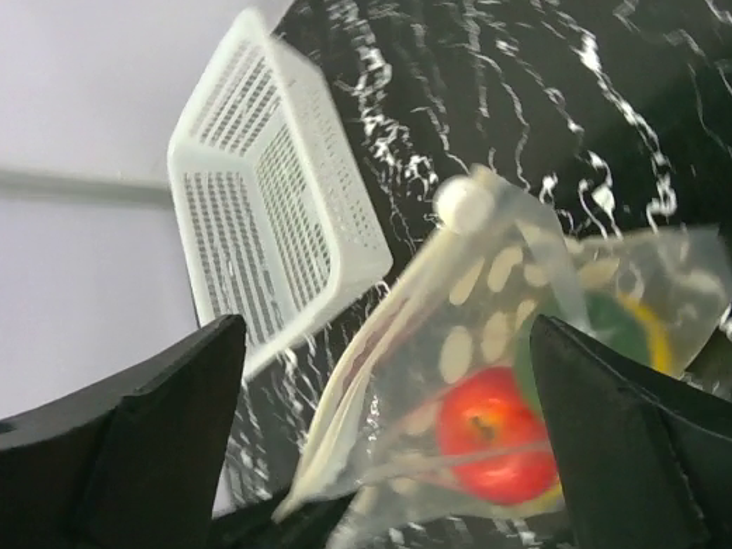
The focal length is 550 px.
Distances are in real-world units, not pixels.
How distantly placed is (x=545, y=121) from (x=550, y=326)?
13.04 inches

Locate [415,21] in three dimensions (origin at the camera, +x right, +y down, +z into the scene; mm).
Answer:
(49, -250, 534)

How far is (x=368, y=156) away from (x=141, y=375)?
504 mm

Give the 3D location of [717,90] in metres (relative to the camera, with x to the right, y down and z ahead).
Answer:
(0.222, -0.116, 0.330)

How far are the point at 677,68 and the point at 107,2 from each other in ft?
2.006

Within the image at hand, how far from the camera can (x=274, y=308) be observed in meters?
0.681

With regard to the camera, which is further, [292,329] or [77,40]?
[77,40]

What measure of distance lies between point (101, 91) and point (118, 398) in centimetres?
79.4

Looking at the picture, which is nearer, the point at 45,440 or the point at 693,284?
the point at 45,440

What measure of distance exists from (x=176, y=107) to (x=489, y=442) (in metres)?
0.746

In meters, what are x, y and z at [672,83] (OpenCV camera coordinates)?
(0.204, -0.127, 0.351)

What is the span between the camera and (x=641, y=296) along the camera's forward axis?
367mm

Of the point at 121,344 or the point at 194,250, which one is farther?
the point at 121,344

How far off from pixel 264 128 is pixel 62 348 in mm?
437

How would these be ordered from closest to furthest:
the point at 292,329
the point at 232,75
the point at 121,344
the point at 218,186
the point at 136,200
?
the point at 292,329, the point at 232,75, the point at 218,186, the point at 121,344, the point at 136,200

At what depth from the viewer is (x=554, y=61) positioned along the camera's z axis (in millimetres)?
418

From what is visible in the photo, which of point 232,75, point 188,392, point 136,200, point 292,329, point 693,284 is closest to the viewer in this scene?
point 188,392

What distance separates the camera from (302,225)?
0.667 m

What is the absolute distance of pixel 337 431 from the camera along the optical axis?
22.1 centimetres

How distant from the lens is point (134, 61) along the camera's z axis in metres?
0.731

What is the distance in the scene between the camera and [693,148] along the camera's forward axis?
1.119 feet

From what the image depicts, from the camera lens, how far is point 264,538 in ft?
0.704

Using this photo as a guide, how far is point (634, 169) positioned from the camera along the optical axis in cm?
37.1
